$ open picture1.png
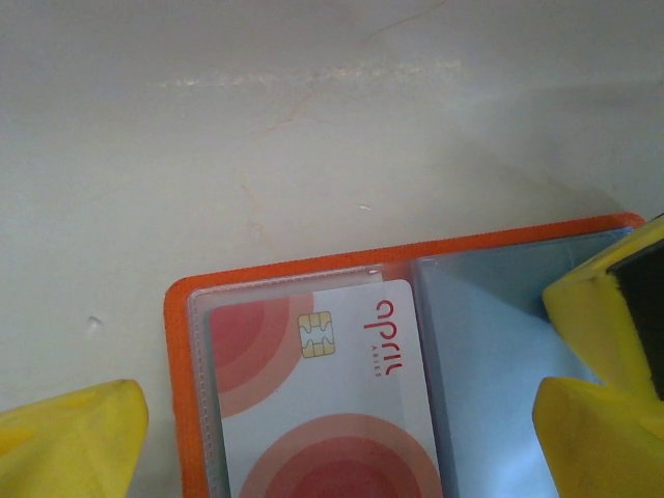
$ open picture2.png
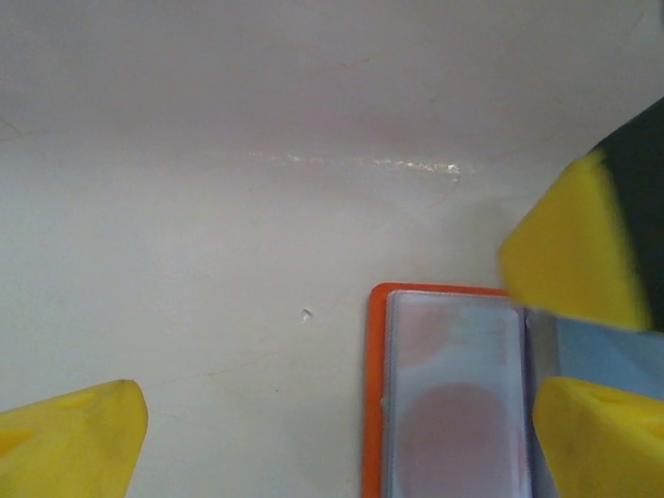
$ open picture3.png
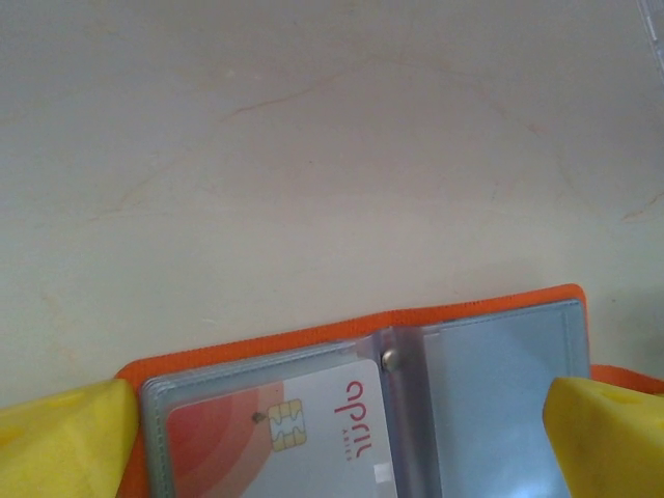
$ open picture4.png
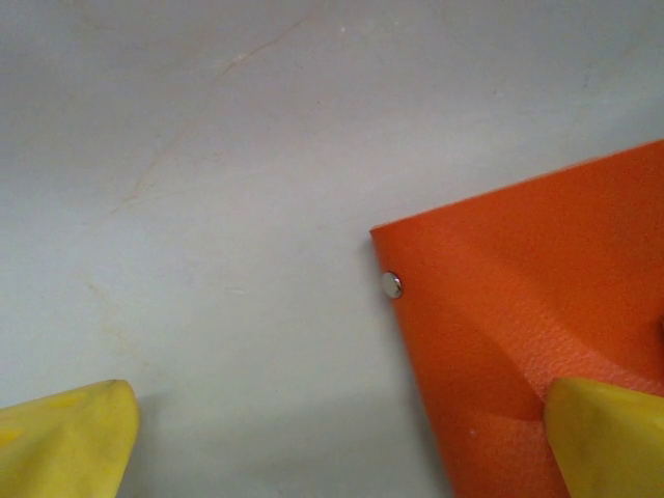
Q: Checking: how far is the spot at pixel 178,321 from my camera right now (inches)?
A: 4.1 inches
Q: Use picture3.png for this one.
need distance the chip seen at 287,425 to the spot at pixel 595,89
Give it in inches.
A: 7.3 inches
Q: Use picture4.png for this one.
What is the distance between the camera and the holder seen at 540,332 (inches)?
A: 3.7 inches
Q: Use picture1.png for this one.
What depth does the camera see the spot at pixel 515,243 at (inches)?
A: 4.9 inches
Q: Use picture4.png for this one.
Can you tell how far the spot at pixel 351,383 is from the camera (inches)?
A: 4.2 inches
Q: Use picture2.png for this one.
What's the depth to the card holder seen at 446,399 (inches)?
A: 7.0 inches
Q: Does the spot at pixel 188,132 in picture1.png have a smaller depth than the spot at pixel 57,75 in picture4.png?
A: nope
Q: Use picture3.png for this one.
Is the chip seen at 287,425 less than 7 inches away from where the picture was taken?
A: yep
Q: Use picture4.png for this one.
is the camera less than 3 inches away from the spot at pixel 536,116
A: nope
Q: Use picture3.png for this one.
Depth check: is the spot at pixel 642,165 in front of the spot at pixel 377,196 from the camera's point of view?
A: nope
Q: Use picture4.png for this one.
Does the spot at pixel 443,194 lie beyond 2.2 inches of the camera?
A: yep
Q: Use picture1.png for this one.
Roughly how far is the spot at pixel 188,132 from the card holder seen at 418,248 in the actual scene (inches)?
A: 3.1 inches
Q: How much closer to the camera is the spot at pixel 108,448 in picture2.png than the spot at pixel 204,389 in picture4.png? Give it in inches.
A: 1.0 inches
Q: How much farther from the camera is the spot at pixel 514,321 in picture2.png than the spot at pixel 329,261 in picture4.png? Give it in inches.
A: 3.2 inches
